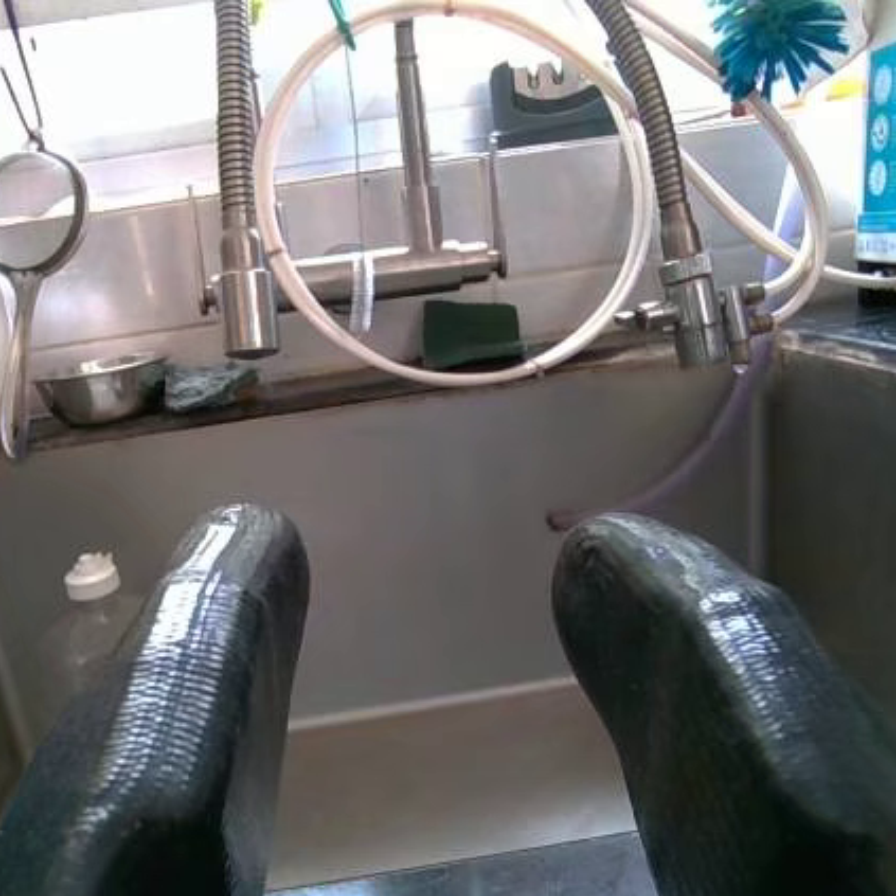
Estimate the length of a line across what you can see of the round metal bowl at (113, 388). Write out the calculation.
Physical size ≈ 7.0 cm
Edge pixels: (47, 402), (163, 379)
Apparent size = √((163 − 47)² + (402 − 379)²) = 118 px
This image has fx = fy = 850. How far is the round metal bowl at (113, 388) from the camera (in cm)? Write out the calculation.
Distance from the camera = focal length × physical size / apparent size = 850 × 7.0 / 118 = 50.4 cm
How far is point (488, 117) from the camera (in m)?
0.59
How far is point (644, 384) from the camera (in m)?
0.52
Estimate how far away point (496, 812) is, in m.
0.48
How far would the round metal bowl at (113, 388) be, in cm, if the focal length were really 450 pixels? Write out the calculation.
Distance from the camera = focal length × physical size / apparent size = 450 × 7.0 / 118 = 26.7 cm
